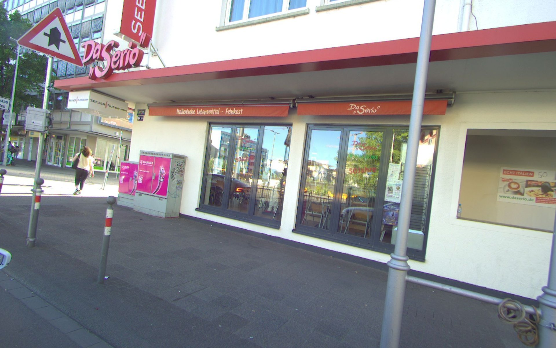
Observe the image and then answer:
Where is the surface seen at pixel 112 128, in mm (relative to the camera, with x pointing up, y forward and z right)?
(4623, 25790, -15037)

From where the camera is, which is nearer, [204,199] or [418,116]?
[418,116]

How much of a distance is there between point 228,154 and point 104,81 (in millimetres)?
3794

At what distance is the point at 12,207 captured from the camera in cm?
696

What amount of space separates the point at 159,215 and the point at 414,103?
24.3 ft

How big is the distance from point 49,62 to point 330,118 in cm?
494

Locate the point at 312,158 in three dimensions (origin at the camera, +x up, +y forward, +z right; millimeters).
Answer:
(532, 6692, 766)

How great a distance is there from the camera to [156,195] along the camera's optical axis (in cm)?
796

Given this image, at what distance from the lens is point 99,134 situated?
2317 centimetres

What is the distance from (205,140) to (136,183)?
268cm

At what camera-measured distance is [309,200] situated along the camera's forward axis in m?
7.04

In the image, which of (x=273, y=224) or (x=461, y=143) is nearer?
(x=461, y=143)

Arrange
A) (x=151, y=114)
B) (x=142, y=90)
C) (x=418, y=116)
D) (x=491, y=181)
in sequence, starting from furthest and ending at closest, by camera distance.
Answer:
1. (x=151, y=114)
2. (x=142, y=90)
3. (x=491, y=181)
4. (x=418, y=116)

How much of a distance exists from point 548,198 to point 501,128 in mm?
2524

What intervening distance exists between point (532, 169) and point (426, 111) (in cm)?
589

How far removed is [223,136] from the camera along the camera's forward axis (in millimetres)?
12435

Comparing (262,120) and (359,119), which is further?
(262,120)

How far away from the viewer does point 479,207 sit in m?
6.45

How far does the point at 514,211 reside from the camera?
20.1 ft

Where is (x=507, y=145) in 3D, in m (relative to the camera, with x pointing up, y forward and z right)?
(0.78, 6.29, 5.02)

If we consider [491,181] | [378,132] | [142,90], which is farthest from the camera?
[142,90]

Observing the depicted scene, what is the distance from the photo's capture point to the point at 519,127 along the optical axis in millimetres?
4607

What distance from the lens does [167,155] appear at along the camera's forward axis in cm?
783
